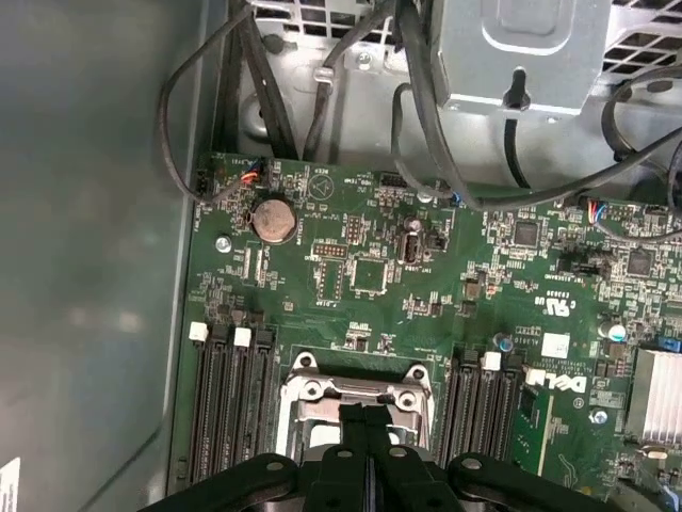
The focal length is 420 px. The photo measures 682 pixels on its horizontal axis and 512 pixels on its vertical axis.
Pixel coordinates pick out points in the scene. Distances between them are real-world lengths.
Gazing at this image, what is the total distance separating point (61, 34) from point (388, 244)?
0.488 feet

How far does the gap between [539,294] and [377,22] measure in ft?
0.489

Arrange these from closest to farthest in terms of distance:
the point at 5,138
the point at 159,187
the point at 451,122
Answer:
1. the point at 5,138
2. the point at 159,187
3. the point at 451,122

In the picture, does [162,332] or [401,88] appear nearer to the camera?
[162,332]

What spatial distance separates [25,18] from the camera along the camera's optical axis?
93mm

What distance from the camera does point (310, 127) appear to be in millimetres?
218

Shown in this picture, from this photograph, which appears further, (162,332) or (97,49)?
(162,332)

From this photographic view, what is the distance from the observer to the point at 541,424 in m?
0.182

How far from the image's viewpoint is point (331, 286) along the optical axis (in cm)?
21.0

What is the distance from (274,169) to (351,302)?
7.6 centimetres

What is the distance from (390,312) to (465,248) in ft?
0.160

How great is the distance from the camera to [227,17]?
204 millimetres

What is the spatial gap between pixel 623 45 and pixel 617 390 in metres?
0.165

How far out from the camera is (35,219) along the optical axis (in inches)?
4.11

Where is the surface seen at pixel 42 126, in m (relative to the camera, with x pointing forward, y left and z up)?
(0.102, 0.073, 0.033)

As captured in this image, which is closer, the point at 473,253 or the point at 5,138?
the point at 5,138

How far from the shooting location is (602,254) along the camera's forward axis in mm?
207

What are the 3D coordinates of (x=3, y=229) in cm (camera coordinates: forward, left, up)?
(9.4, 7.6, 0.7)

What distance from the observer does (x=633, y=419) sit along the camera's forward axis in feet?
0.683

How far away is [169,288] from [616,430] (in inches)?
9.22

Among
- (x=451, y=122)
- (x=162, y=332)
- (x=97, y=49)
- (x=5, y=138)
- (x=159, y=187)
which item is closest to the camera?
(x=5, y=138)

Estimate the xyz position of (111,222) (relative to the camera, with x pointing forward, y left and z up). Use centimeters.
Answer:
(14.0, 7.7, 1.3)

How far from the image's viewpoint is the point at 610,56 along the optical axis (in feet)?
0.637
